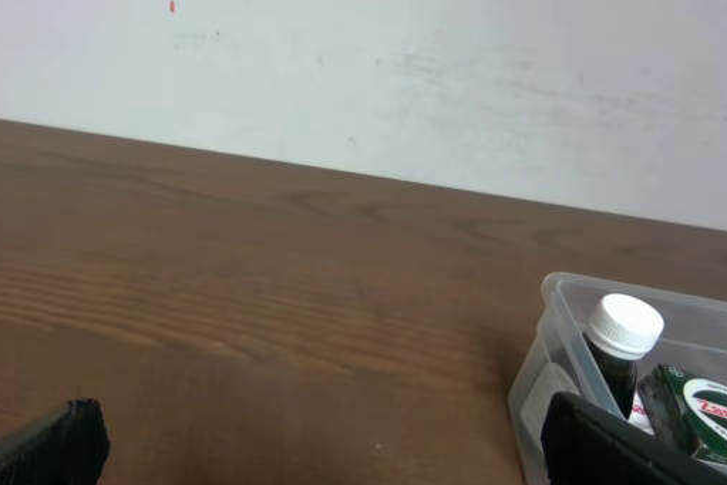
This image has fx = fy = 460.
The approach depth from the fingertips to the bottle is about 11.8 cm.
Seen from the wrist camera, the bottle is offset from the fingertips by 15.5 cm to the right.
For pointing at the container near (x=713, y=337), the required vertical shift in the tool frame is down.
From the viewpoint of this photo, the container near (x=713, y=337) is 29.1 cm away.
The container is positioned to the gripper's right.
